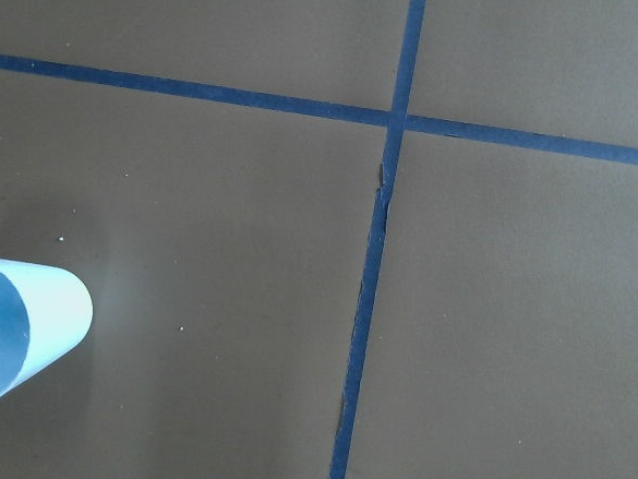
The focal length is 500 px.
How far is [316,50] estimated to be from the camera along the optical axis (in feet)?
1.073

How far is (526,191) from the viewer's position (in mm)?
321

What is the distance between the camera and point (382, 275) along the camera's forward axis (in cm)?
32.5

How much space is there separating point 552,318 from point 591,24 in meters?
0.188

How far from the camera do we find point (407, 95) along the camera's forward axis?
1.064 ft

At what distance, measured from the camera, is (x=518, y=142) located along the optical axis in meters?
0.321

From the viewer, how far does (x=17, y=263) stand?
11.14 inches

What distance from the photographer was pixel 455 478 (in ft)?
1.059

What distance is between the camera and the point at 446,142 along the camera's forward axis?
0.323 meters

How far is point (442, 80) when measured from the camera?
32.3cm

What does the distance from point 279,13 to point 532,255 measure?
22.6cm

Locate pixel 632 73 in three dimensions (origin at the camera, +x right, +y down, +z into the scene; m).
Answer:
(0.198, -0.105, 0.318)

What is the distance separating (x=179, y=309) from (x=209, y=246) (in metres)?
0.046

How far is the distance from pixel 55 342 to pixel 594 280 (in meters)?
0.323

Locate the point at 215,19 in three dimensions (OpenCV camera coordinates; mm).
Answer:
(-68, -145, 330)

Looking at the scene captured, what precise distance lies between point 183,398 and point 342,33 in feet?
0.853

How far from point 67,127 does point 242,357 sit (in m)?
0.193

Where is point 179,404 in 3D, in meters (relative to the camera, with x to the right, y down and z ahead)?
(-0.091, 0.108, 0.330)
